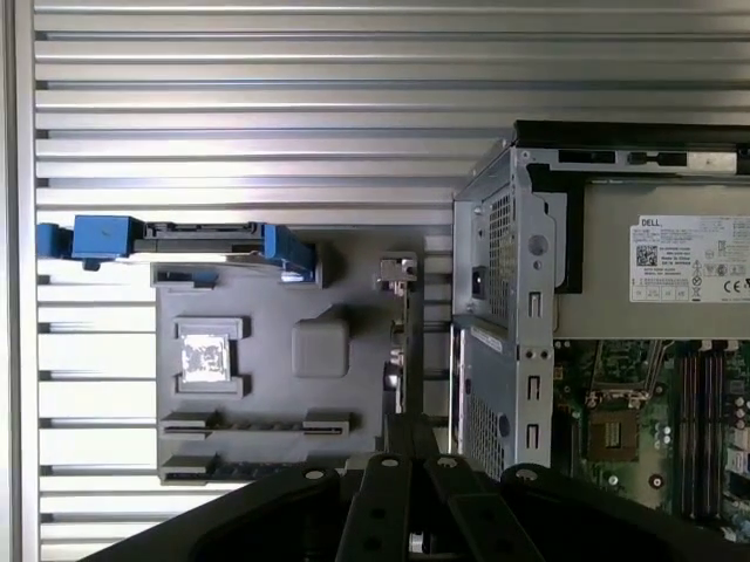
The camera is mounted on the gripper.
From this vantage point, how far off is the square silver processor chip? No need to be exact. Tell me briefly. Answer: Roughly 36 centimeters from the viewpoint.
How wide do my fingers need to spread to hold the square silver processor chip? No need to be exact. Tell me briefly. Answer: Somewhere near 4 centimeters.
